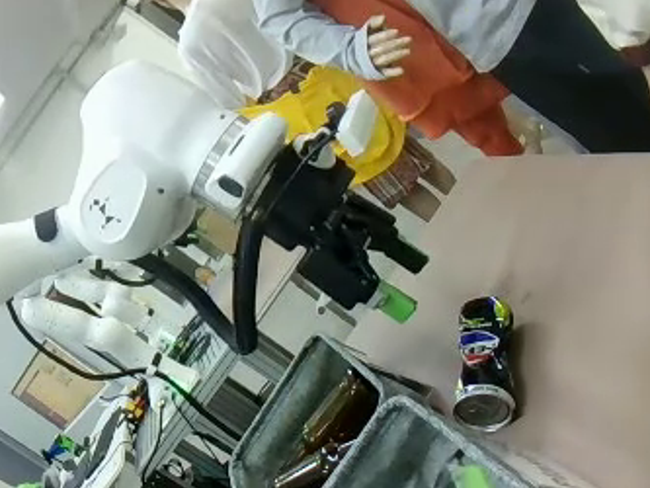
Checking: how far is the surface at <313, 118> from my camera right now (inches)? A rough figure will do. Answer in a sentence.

From the viewpoint of this photo, the surface at <313, 118> is 89 in away.

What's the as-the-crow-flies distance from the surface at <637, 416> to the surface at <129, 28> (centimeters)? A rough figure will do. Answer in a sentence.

The real-world distance between the surface at <637, 416> and the surface at <129, 28> is approximately 504 cm.

